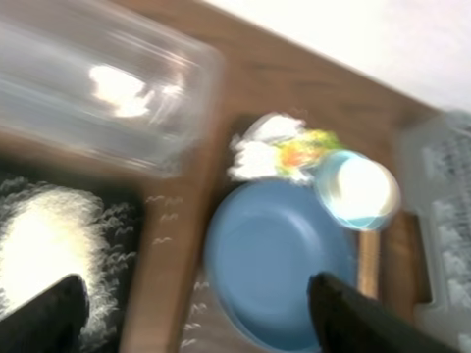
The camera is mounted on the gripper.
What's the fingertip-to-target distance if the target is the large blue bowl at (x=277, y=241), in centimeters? Around 36 cm.
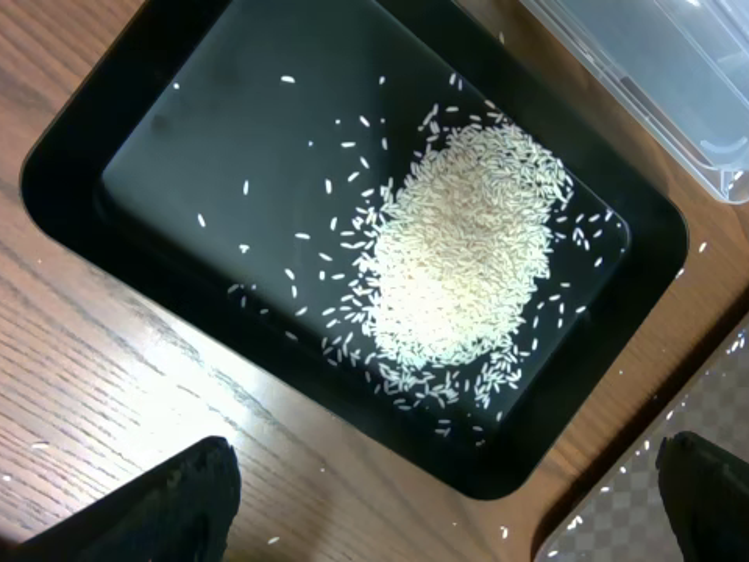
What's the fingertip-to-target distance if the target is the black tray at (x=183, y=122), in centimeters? Around 22 cm.
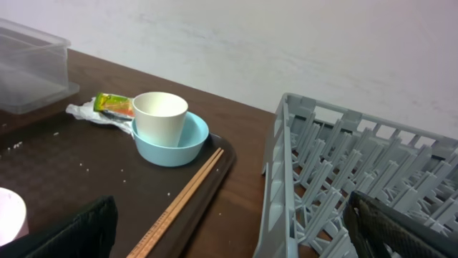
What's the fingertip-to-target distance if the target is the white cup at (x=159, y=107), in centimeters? Around 28 cm.
